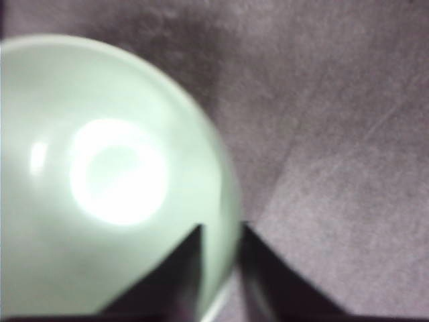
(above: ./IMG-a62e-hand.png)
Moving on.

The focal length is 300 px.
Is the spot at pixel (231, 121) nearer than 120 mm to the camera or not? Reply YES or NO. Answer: NO
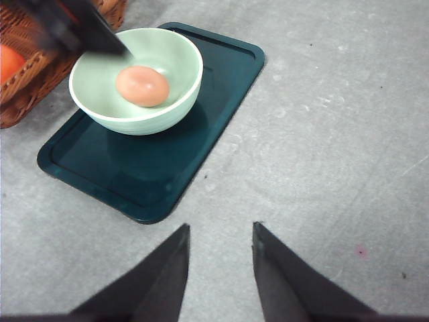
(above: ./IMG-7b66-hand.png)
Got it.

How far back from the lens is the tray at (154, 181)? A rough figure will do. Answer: 306 mm
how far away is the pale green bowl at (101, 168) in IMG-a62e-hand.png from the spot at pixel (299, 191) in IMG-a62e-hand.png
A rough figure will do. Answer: 103 mm
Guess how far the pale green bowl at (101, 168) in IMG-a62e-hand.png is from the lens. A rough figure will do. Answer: 153 mm
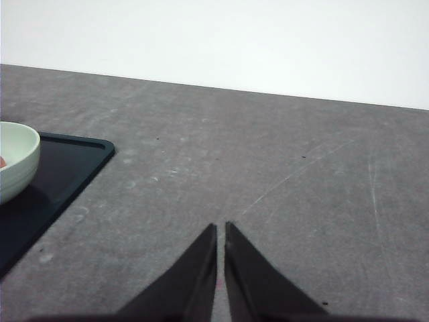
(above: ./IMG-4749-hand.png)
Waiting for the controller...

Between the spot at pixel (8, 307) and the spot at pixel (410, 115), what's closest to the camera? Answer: The spot at pixel (8, 307)
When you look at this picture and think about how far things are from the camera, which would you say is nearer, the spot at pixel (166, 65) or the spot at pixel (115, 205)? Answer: The spot at pixel (115, 205)
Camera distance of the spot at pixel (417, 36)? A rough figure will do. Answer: 607 mm
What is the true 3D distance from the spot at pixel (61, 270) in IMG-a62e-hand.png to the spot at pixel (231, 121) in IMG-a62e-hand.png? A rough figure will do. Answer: 111 mm
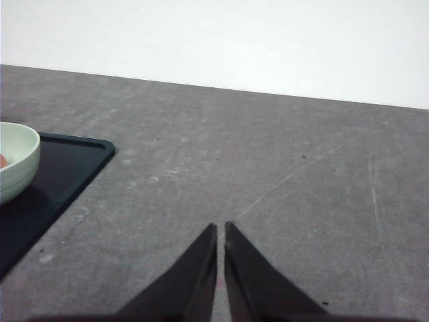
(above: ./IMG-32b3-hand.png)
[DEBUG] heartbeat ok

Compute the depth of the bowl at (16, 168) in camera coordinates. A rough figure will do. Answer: 282 mm
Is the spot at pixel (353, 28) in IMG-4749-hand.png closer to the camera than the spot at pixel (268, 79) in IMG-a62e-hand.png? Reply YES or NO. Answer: NO
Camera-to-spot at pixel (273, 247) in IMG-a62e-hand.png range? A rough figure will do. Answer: 168 mm
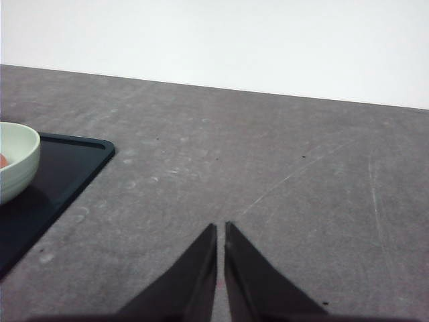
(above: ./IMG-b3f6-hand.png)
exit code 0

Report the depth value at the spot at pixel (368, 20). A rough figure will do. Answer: 605 mm
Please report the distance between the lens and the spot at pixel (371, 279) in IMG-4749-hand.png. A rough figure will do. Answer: 271 mm
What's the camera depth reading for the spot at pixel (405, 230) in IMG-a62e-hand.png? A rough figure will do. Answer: 160 mm
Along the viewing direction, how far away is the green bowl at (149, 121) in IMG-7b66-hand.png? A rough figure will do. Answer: 280 mm
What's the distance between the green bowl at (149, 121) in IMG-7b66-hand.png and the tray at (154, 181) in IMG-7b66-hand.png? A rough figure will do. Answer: 63 mm
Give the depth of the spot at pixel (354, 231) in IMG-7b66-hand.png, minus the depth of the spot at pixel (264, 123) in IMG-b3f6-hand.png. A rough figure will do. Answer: -277 mm
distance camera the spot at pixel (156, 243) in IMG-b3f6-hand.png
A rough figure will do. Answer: 289 mm
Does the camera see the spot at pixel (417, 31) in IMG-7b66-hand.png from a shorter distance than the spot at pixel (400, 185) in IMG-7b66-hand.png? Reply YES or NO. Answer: NO
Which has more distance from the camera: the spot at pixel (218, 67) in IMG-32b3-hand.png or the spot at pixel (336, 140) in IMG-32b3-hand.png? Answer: The spot at pixel (218, 67) in IMG-32b3-hand.png
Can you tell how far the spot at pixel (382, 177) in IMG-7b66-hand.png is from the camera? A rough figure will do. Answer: 303 mm
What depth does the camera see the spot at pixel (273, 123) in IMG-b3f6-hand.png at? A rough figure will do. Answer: 560 mm
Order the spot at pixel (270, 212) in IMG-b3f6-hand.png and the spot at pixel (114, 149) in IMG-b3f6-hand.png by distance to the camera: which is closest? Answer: The spot at pixel (270, 212) in IMG-b3f6-hand.png
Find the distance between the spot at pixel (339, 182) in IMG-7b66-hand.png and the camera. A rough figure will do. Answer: 302 mm
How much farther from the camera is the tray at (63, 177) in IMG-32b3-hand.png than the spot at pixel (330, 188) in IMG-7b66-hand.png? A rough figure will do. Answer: 64 mm
